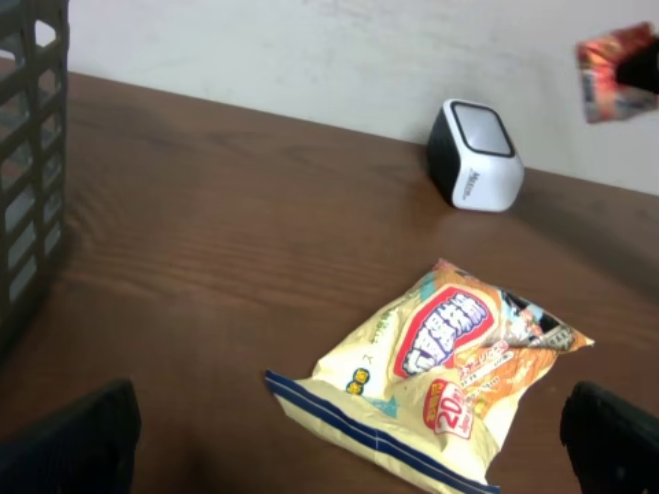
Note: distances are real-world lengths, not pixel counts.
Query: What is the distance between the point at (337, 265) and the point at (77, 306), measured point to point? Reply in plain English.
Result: A string stretched from the point at (337, 265) to the point at (77, 306) would measure 192 mm.
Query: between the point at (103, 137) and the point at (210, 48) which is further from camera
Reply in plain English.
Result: Depth comparison of the point at (103, 137) and the point at (210, 48): the farther is the point at (210, 48).
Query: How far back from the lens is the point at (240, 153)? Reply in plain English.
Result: In this image, the depth of the point at (240, 153) is roughly 488 mm.
